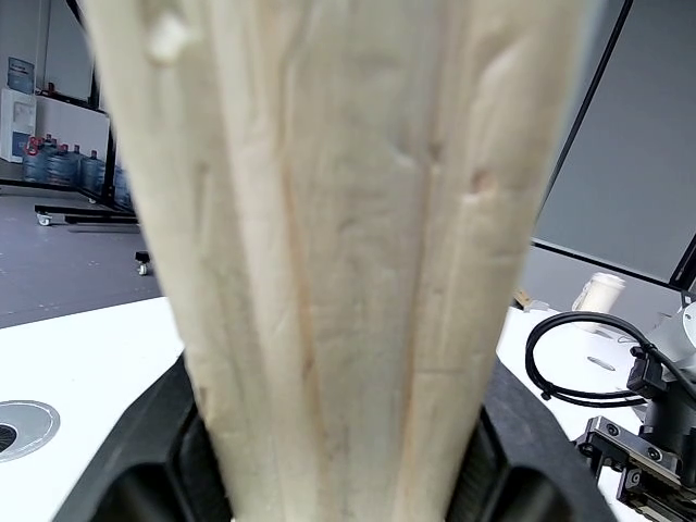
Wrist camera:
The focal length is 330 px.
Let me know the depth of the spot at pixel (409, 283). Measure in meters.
around 0.048 m
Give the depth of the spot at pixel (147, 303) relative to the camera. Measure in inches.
around 17.0 in
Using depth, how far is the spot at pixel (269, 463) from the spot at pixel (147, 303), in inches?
around 17.6 in
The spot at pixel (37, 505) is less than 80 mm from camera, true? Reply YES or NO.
NO
